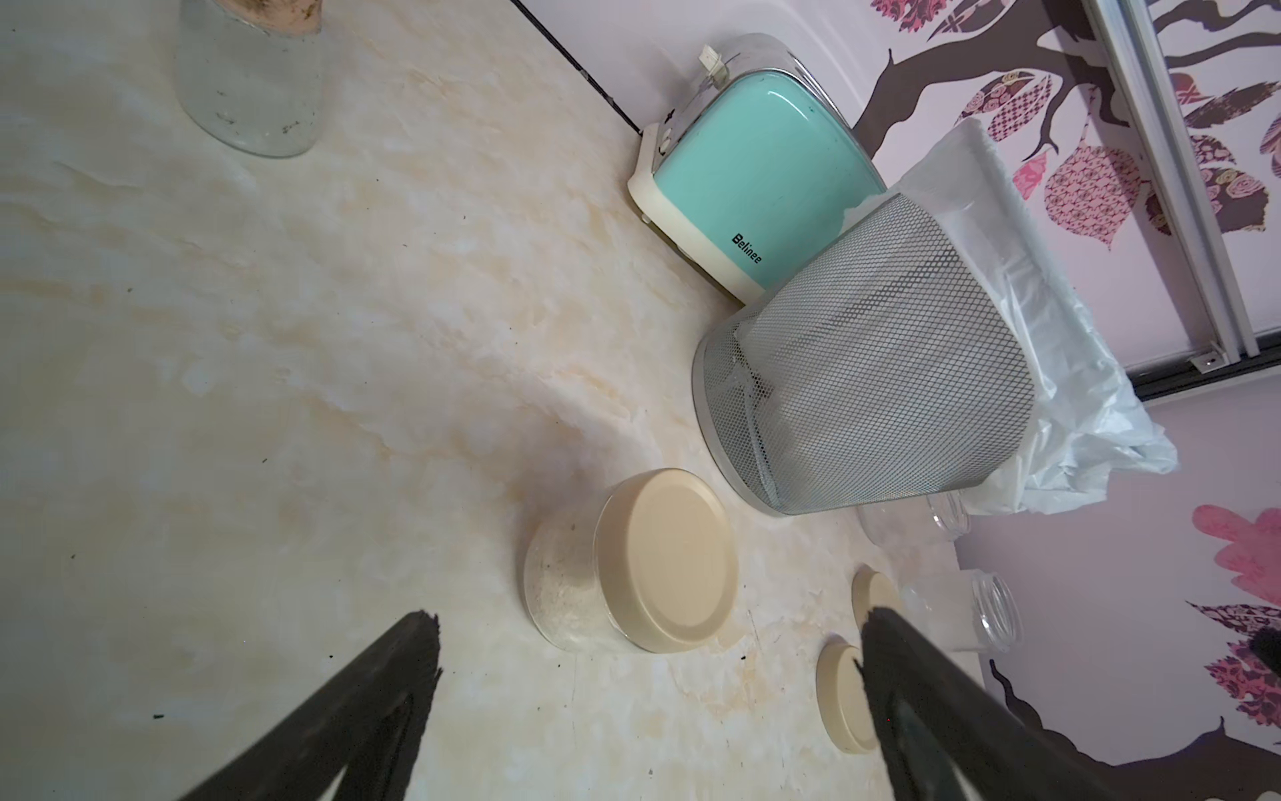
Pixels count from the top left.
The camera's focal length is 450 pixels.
Could you tell me how long the jar @ (629,577) is in the real world, in m?
=> 0.125 m.
What's the spatial distance between the jar @ (629,577) and the lid @ (664,541), in m?
=> 0.026 m.
Estimate the distance between the camera and the lid @ (664,541). (Unit: m)
=> 0.214 m.
